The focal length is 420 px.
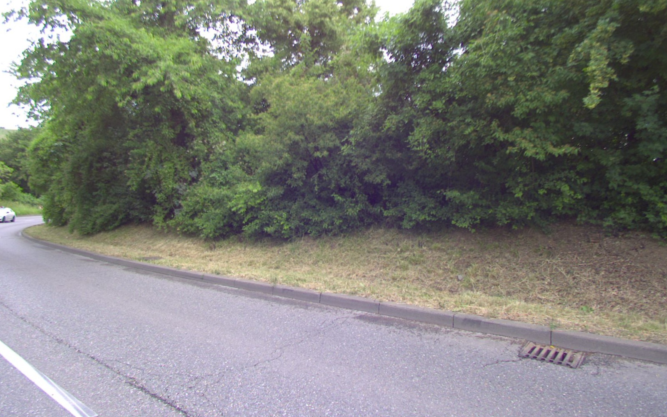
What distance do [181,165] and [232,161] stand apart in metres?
1.68

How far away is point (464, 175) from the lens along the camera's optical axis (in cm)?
773

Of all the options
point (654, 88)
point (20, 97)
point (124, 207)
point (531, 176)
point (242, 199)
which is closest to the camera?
point (654, 88)

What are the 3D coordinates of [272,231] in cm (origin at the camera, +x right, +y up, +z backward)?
(-144, -52, -964)

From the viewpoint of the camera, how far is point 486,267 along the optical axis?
6.82m

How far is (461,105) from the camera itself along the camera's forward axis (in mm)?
6691

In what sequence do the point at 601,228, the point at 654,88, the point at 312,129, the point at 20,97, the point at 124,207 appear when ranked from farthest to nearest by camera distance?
the point at 124,207
the point at 20,97
the point at 312,129
the point at 601,228
the point at 654,88

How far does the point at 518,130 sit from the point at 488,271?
6.99 feet

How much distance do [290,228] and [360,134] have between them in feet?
9.69

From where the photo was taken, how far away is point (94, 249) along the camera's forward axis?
12967mm

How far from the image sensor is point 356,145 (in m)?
8.95

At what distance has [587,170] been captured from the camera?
7.04 m

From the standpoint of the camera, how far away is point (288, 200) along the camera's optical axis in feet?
34.2

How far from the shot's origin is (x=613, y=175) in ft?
21.8

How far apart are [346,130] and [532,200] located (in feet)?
12.5

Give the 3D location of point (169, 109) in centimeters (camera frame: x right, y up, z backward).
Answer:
(-508, 298, -1247)

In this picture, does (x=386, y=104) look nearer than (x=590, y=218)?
No

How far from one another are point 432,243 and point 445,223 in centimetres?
55

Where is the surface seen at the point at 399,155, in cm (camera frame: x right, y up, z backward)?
(123, 98, -799)

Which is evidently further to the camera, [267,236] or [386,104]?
[267,236]

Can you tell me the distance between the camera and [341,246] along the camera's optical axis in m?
8.77

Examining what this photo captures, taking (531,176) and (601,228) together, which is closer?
(601,228)

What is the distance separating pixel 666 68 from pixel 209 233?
9908 millimetres
